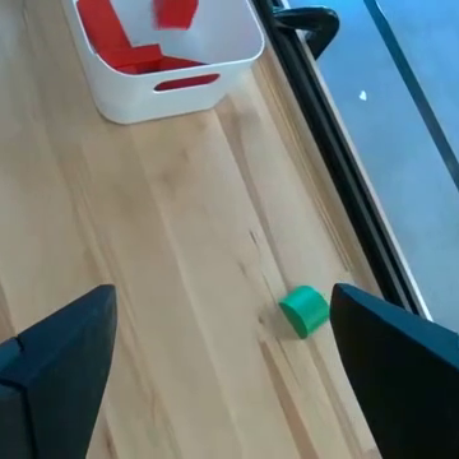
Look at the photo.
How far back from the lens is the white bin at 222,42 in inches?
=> 15.4
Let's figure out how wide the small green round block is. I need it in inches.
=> 1.3
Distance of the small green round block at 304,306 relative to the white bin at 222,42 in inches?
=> 10.0
